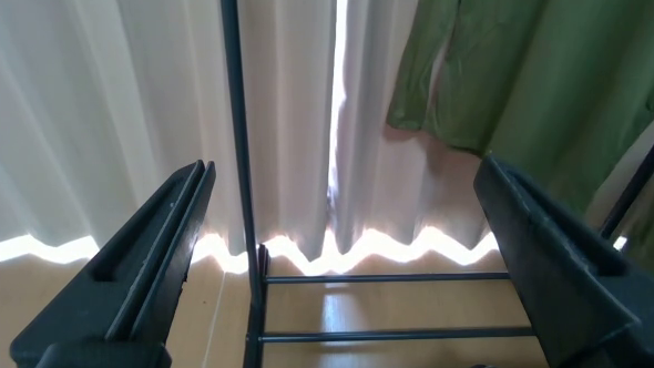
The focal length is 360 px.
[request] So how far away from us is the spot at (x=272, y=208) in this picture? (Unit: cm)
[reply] 97.7 cm
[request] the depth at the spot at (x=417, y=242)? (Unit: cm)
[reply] 102.6 cm
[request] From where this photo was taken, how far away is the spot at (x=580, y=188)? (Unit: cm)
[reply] 56.1 cm
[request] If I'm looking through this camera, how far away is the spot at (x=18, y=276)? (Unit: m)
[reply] 0.944 m
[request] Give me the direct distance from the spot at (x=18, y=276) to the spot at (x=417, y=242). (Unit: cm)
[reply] 108.5 cm
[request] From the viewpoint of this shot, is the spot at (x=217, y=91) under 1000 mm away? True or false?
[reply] true
